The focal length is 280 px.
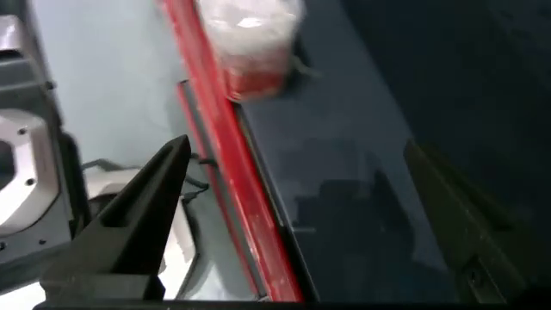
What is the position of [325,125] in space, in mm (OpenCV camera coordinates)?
(45, -24, 245)

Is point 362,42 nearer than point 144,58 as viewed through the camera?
Yes

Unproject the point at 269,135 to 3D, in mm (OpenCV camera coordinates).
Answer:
(-4, -15, 237)

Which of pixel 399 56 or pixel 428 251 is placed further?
pixel 399 56

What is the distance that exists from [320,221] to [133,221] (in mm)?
163

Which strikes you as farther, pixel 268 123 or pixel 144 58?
pixel 144 58

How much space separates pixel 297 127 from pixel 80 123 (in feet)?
3.830

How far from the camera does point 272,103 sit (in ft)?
0.809

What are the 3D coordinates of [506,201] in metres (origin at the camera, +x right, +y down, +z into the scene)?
(0.201, 0.042, 0.239)

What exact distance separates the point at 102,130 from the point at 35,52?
2.701 feet

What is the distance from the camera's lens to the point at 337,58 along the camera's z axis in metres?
0.268

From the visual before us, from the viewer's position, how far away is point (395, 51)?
27.7 centimetres

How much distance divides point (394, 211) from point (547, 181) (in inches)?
5.89

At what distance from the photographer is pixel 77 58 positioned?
119.6 centimetres

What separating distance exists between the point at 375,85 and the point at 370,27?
6.8cm

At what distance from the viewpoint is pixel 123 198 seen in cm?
8.5

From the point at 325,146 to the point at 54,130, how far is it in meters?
0.316

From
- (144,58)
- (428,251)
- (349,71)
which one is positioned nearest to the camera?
(428,251)

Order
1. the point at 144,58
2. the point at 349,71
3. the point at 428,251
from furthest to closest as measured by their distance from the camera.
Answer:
1. the point at 144,58
2. the point at 349,71
3. the point at 428,251

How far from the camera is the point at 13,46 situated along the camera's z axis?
0.330 m

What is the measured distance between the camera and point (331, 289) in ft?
0.670

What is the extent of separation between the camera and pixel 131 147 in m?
1.081

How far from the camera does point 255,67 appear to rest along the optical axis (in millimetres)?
195
